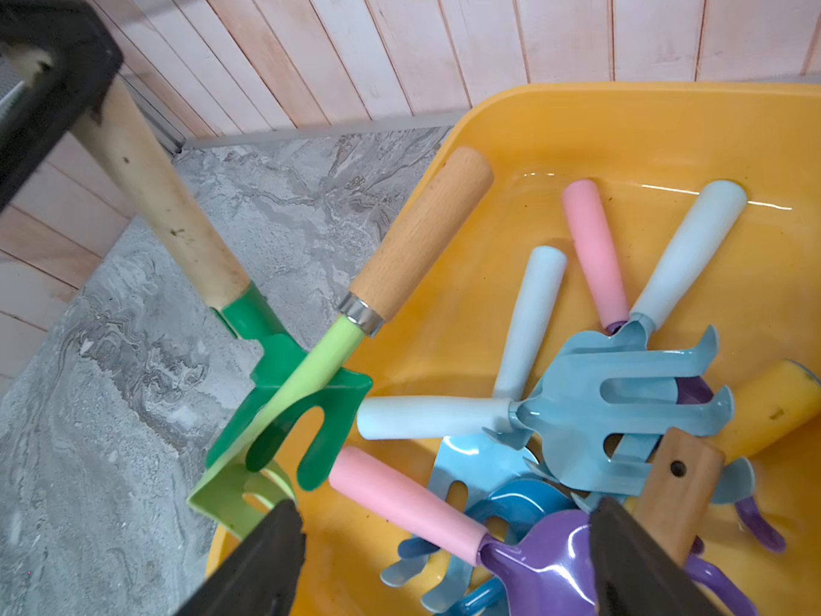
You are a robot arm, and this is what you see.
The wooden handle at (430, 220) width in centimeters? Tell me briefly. The wooden handle at (430, 220) is approximately 1.9 centimeters in width.
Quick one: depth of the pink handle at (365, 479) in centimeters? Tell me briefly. Seen from the camera, the pink handle at (365, 479) lies at a depth of 23.5 centimeters.
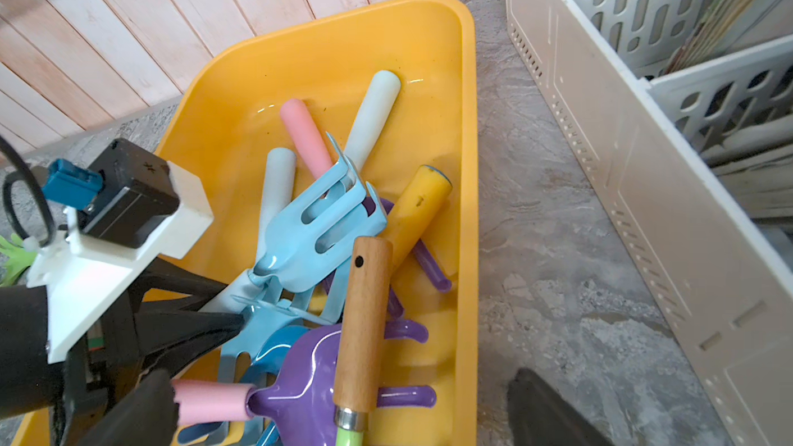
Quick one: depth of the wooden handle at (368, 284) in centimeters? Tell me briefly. Seen from the camera, the wooden handle at (368, 284) lies at a depth of 20.1 centimeters.
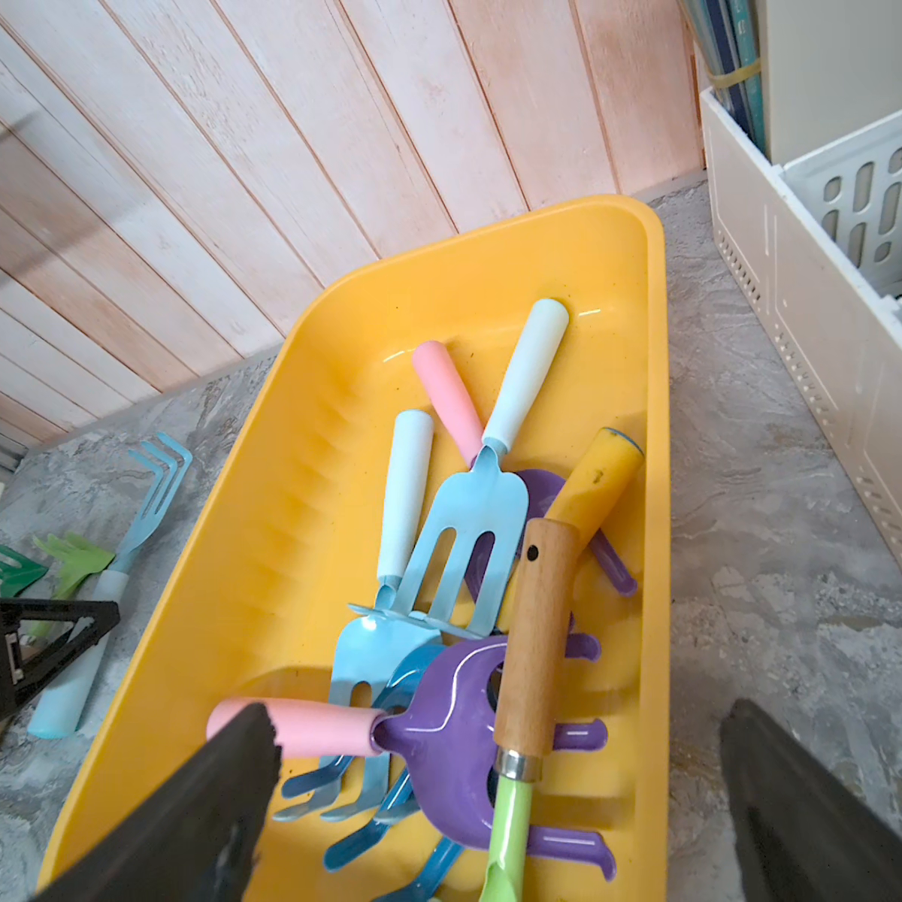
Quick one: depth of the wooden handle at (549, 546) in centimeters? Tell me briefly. Seen from the camera, the wooden handle at (549, 546) lies at a depth of 20.5 centimeters.
